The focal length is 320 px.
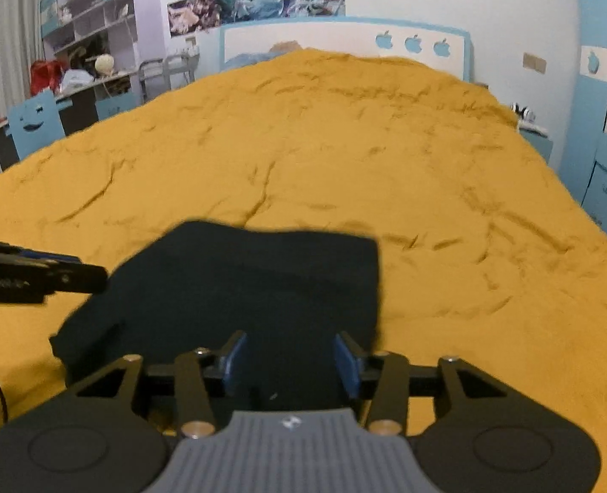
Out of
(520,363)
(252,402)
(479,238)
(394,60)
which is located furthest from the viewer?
(394,60)

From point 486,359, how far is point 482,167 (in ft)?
1.623

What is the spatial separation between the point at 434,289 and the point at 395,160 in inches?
13.45

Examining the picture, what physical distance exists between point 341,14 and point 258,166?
1.590 meters

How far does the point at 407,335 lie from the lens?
0.752ft

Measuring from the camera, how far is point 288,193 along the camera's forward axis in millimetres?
451

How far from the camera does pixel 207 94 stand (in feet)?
3.621

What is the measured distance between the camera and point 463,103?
1.062m

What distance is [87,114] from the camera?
187.1 cm

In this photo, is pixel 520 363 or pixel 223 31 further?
pixel 223 31

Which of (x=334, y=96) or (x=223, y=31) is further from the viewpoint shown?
(x=223, y=31)

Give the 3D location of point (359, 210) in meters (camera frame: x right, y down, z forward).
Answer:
(0.072, -0.047, 0.405)

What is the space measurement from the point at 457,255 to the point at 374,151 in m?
0.345

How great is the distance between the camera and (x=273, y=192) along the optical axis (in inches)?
17.98

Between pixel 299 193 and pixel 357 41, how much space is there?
159.2cm

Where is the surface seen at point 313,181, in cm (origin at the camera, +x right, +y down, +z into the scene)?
(1.6, -10.0, 48.4)

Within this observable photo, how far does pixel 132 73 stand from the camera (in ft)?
5.298

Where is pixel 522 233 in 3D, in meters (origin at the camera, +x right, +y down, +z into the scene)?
(0.312, -0.023, 0.374)

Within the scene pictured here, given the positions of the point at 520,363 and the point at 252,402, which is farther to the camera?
the point at 520,363

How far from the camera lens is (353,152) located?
59.2 cm

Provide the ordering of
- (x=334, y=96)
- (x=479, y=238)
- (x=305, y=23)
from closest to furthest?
1. (x=479, y=238)
2. (x=334, y=96)
3. (x=305, y=23)

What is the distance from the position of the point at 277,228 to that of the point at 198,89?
1.051 meters

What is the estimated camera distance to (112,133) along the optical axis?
2.556ft
